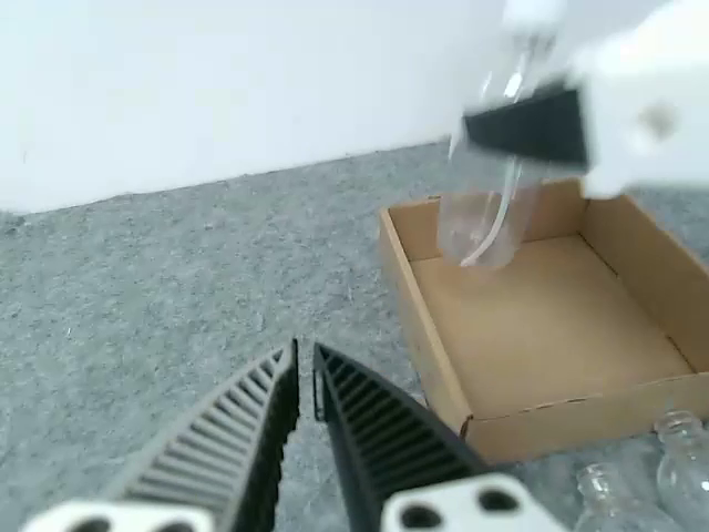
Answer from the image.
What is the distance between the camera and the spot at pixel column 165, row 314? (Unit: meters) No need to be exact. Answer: 0.42 meters
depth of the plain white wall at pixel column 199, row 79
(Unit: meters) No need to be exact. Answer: 0.52 meters
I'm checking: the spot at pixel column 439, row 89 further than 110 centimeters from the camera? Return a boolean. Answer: False
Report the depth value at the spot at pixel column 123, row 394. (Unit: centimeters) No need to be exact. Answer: 36 centimeters
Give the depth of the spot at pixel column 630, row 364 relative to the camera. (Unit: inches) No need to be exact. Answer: 13 inches
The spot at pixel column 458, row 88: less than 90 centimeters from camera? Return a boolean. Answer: True
